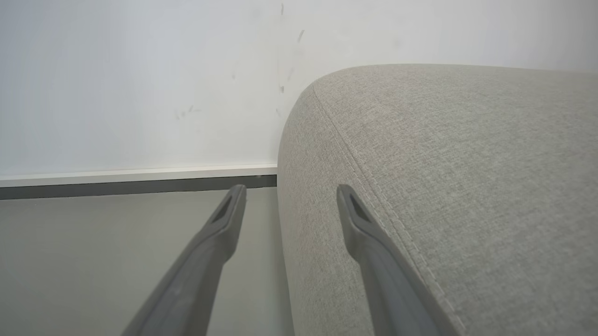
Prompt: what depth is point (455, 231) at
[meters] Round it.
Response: 0.10 m.

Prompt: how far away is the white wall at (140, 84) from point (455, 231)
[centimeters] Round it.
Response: 50 cm.

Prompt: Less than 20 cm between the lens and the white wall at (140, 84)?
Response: No.

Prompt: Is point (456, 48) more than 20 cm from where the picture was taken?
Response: Yes.

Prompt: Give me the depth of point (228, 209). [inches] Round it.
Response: 4 in.

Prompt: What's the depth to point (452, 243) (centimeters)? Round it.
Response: 10 cm.

